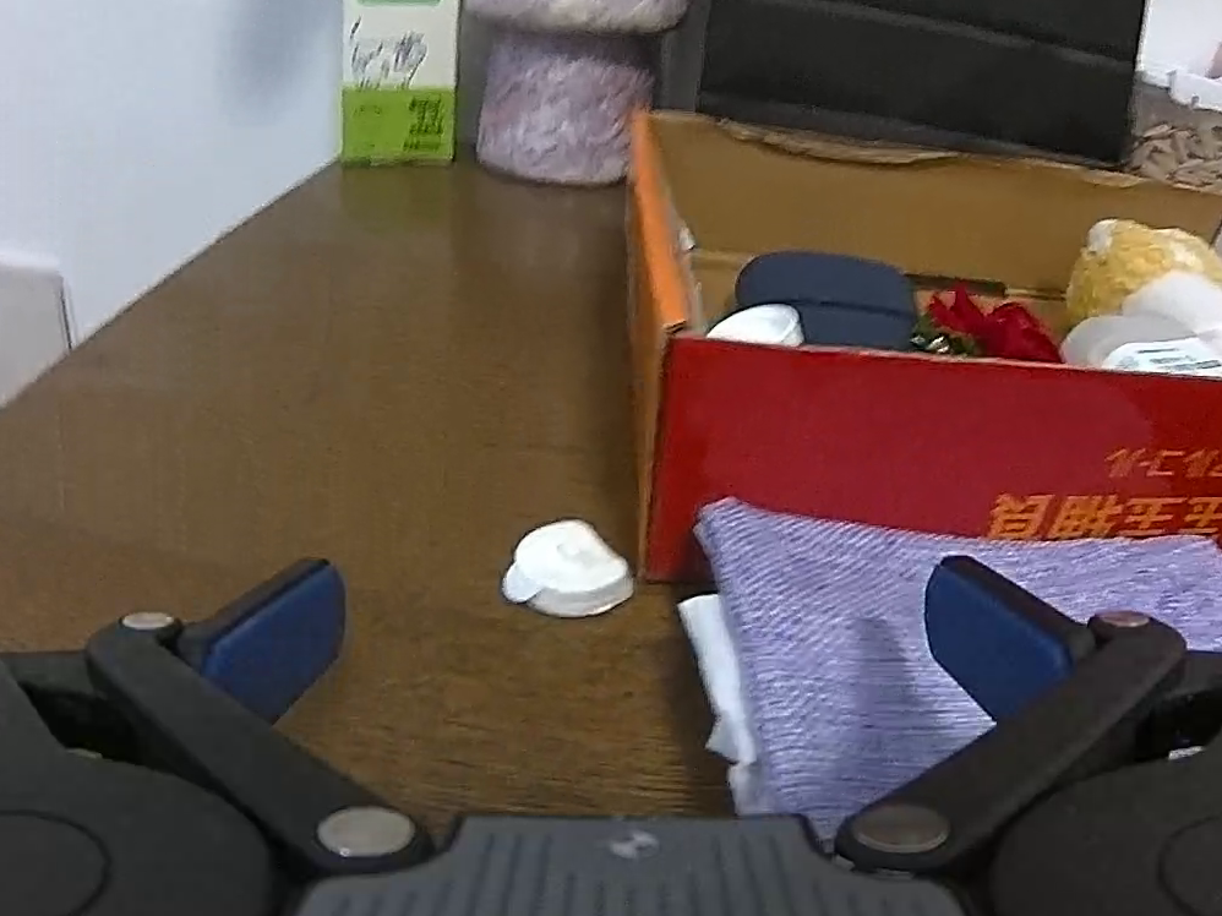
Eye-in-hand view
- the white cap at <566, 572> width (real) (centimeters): 3.1
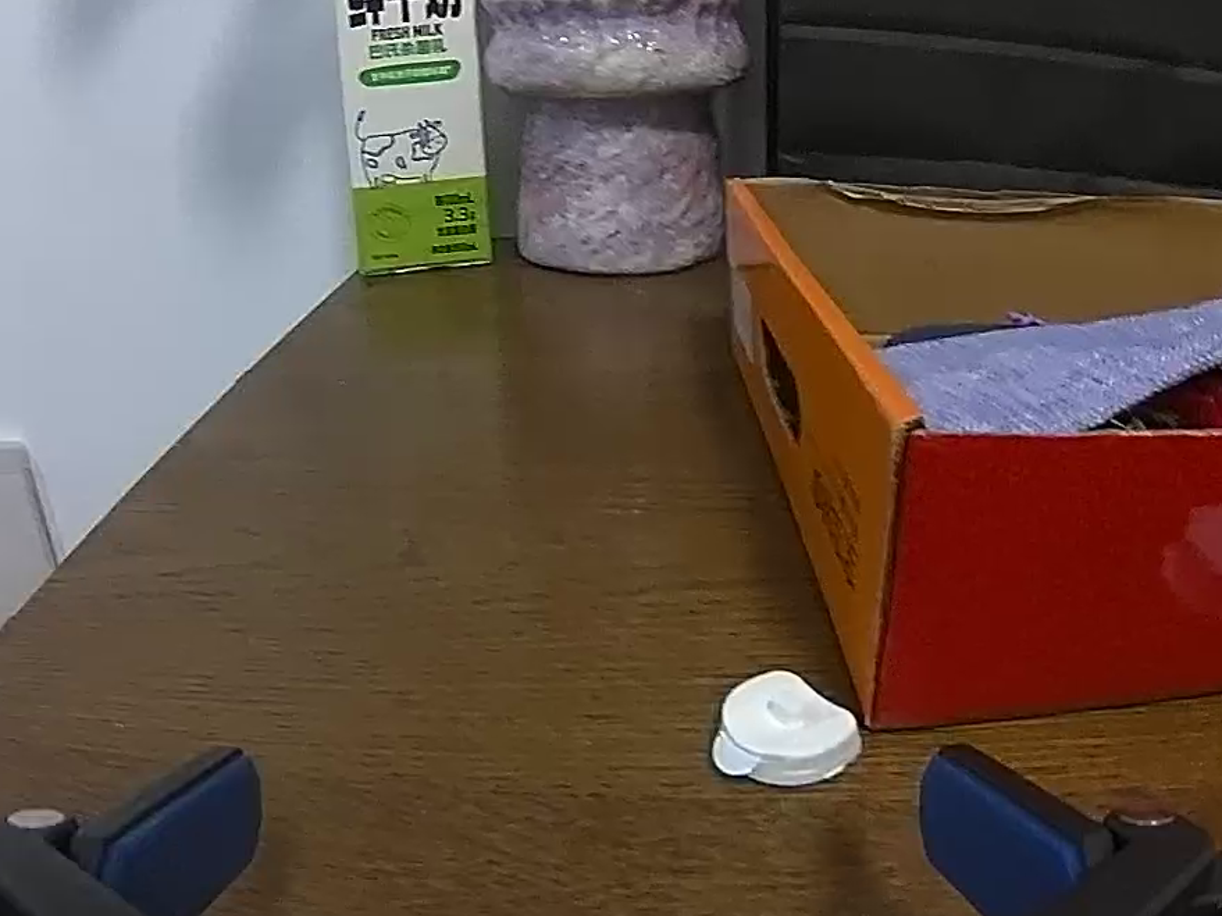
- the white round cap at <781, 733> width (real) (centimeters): 3.0
